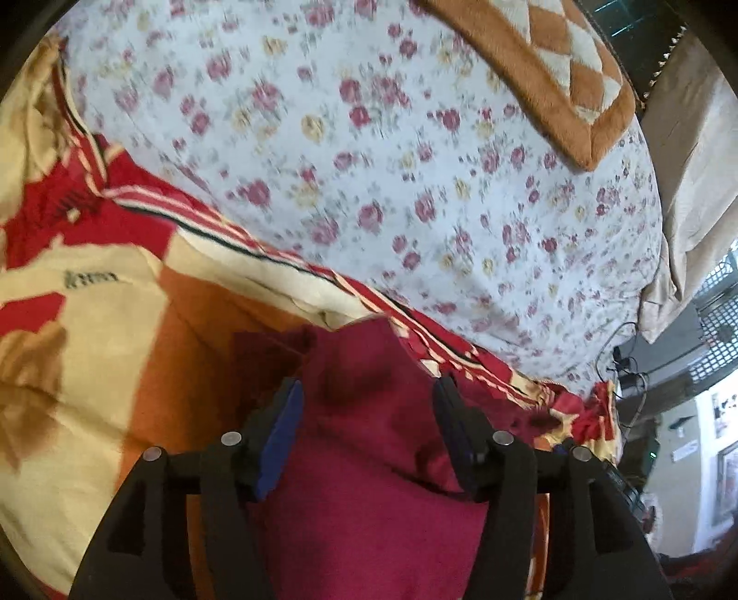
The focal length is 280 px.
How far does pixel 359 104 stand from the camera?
22.1 centimetres

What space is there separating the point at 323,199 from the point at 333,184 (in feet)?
0.055

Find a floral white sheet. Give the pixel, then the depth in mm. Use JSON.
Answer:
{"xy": [392, 161], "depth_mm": 254}

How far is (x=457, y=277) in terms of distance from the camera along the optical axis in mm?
328

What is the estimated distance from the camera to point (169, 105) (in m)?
0.163

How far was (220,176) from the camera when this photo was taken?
219 mm

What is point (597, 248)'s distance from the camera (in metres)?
0.391

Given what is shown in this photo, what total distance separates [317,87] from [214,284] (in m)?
0.203

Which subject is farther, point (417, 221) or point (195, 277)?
point (417, 221)

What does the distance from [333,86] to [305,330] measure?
228mm

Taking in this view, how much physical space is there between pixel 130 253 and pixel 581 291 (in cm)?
68.7

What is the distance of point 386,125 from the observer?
23.7 cm

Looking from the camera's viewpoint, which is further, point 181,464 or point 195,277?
point 195,277

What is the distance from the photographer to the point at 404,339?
1.064ft

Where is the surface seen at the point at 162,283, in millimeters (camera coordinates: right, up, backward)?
(-162, 21, -179)

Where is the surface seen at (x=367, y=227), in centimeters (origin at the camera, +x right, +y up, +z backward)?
(-0.2, 8.3, -27.9)

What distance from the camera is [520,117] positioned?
0.252 m

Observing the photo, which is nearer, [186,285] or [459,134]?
[186,285]

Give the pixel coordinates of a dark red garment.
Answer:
[369, 438]
